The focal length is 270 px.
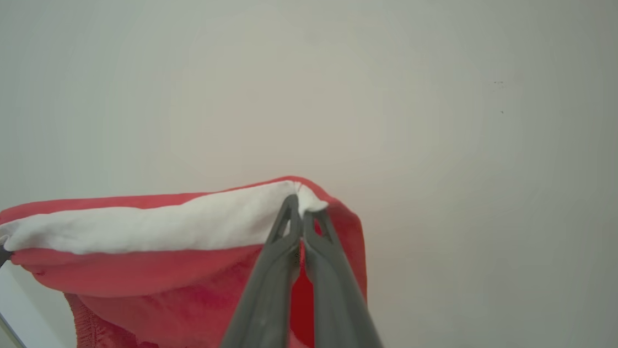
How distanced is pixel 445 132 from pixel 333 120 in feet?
0.40

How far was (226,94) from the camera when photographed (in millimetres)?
337

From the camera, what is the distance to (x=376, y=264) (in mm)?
332

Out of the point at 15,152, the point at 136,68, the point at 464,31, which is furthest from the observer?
the point at 15,152

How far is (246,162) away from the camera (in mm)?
369

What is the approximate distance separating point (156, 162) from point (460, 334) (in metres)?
0.49

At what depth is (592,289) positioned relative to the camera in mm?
243

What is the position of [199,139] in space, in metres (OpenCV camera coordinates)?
(-0.153, -0.048, 0.383)

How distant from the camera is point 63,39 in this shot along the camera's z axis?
407 mm

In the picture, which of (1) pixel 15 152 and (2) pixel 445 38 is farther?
(1) pixel 15 152

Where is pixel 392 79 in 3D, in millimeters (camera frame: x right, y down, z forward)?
(83, -93, 272)

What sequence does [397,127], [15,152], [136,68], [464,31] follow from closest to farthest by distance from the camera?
[464,31] → [397,127] → [136,68] → [15,152]

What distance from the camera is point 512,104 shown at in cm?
23.8

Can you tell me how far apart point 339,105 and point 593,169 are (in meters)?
0.24

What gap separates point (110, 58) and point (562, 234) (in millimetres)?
593

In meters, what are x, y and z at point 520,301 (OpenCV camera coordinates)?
(0.231, 0.138, 0.274)

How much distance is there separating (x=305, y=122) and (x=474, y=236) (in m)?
0.23

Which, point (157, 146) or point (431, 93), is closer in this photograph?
point (431, 93)

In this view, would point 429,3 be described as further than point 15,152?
No

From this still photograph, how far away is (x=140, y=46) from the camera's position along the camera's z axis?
37.3cm

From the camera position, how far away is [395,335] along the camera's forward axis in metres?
0.35

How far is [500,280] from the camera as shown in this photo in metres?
0.28
